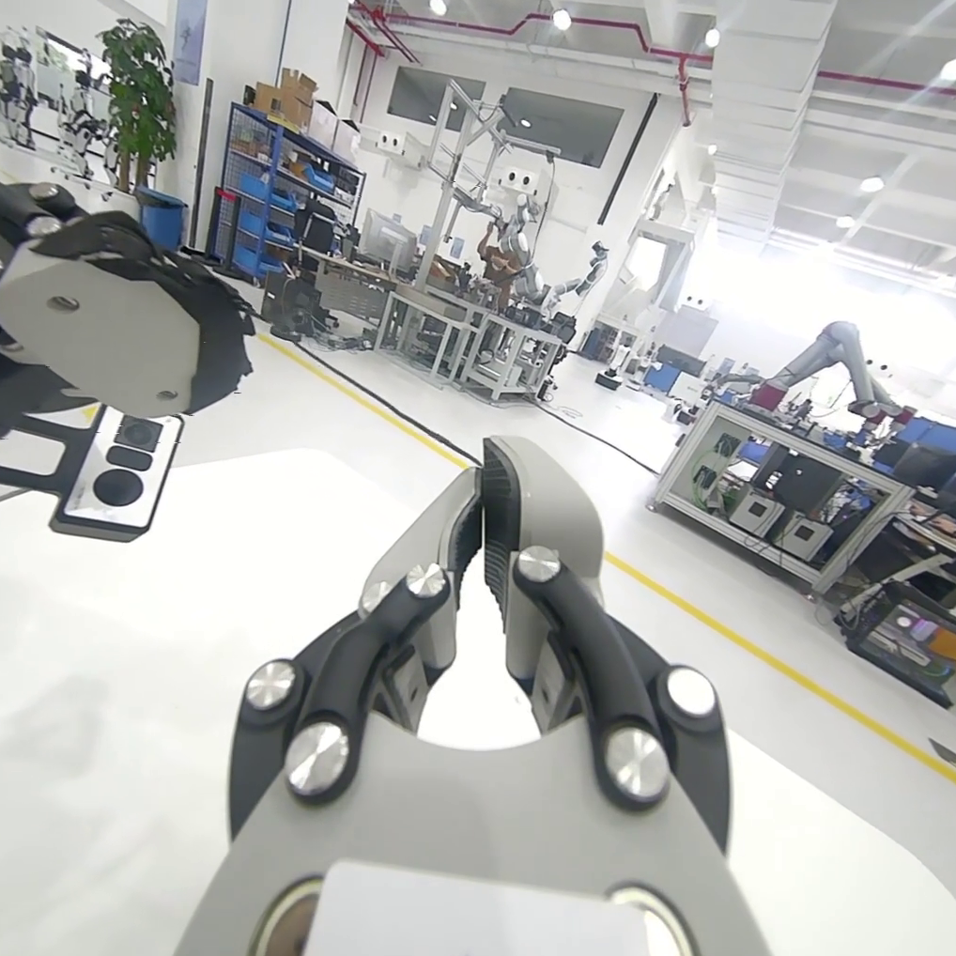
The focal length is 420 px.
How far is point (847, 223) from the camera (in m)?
5.338
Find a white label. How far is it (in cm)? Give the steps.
Position in the image: (388, 928)
Edges: (313, 926), (645, 926)
Apparent span = 645 - 313 = 332 px
Actual span: about 3.4 cm
Distance from the camera = focal length * actual span / apparent span = 420 * 3.4 / 332 = 4.3 cm
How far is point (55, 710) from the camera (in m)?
0.290
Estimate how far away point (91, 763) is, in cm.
27.3
